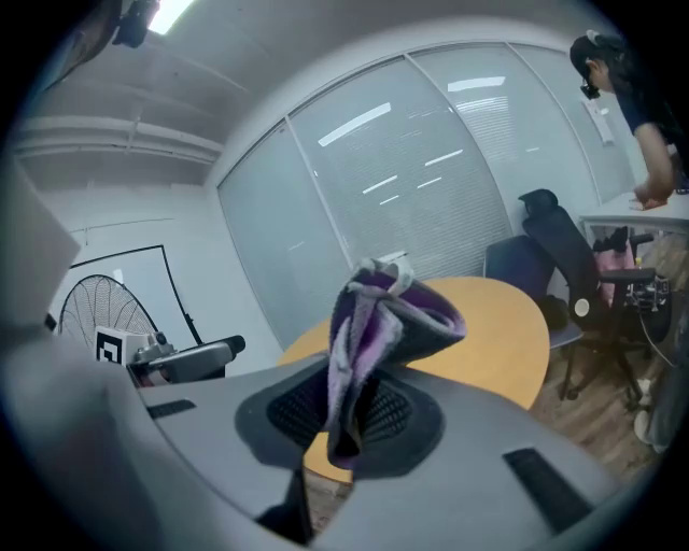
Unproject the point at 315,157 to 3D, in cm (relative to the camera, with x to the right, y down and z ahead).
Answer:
(-22.1, -86.5, 103.0)

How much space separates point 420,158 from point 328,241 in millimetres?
823

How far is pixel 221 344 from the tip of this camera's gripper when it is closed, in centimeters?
14.4

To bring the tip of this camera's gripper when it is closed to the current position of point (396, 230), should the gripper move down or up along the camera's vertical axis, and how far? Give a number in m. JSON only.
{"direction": "up", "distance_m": 0.337}

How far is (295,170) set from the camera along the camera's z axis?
1.100 metres

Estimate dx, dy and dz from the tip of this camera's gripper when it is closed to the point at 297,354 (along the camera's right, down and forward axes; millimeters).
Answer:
(-219, 317, 592)

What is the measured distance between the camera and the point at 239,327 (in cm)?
139.8

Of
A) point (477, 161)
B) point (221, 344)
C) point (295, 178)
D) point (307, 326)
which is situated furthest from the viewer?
point (307, 326)

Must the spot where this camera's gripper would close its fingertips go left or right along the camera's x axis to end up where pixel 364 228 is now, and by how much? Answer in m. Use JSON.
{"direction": "right", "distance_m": 0.128}

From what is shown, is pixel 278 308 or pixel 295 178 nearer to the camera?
pixel 295 178

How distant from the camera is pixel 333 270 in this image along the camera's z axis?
3.909 feet

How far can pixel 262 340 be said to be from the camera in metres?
1.496

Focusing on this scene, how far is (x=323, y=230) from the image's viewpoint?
1.143m

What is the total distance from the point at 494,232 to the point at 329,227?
3.591 ft

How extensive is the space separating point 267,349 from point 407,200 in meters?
1.816

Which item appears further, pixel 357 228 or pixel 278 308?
pixel 278 308

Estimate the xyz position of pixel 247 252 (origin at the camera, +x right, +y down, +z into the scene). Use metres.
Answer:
(-0.971, -0.226, 1.443)

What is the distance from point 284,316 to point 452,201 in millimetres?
1619

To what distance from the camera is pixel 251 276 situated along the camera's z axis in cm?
149.3

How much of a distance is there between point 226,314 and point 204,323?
0.776ft

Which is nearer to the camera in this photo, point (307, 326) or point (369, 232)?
point (369, 232)

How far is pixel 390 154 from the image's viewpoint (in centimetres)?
88.1

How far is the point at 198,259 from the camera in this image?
1.271 m

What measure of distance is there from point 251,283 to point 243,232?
510 mm

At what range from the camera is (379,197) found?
3.194ft

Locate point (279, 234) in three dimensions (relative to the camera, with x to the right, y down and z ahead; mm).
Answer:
(-554, -343, 1271)

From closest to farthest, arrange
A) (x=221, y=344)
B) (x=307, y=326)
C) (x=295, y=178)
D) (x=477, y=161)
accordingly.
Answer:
1. (x=221, y=344)
2. (x=477, y=161)
3. (x=295, y=178)
4. (x=307, y=326)
